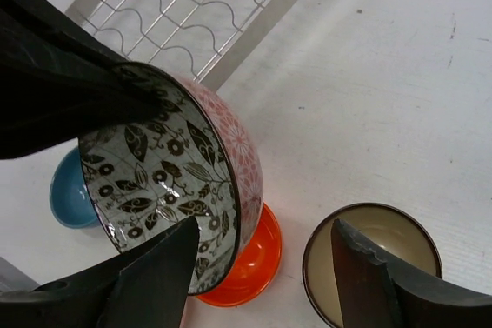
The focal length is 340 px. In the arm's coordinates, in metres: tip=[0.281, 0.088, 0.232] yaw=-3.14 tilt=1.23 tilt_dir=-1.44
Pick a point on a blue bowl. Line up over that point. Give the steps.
Blue bowl: at (72, 208)
Going straight down, the gripper lands at: (264, 227)
Error right in the image ≈ -0.356 m
Error up in the image ≈ 0.085 m
Image right, in the arm's axes = (cos(yaw), sin(yaw)) = (cos(-3.14), sin(-3.14)) = (-1.000, -0.002)
Image up, in the arm's axes = (-sin(yaw), cos(yaw)) = (0.002, -1.000)
Move = error right × image right + error up × image up = -0.356 × (-1.000, -0.002) + 0.085 × (0.002, -1.000) = (0.356, -0.084) m
Target = tip + move = (0.281, 0.088) + (0.356, -0.084) = (0.637, 0.004) m
Length of the move = √(0.356² + (-0.084)²) = 0.366 m
Lined up before the move (within 0.02 m)? 0.366 ≥ 0.02, so no
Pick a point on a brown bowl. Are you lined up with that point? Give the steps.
Brown bowl: at (391, 228)
Going straight down, the gripper lands at: (264, 227)
Error right in the image ≈ 0.052 m
Error up in the image ≈ 0.031 m
Image right, in the arm's axes = (cos(yaw), sin(yaw)) = (cos(-3.14), sin(-3.14)) = (-1.000, -0.002)
Image up, in the arm's axes = (-sin(yaw), cos(yaw)) = (0.002, -1.000)
Move = error right × image right + error up × image up = 0.052 × (-1.000, -0.002) + 0.031 × (0.002, -1.000) = (-0.052, -0.031) m
Target = tip + move = (0.281, 0.088) + (-0.052, -0.031) = (0.229, 0.057) m
Length of the move = √((-0.052)² + (-0.031)²) = 0.061 m
Lined up (within 0.02 m)? 0.061 ≥ 0.02, so no
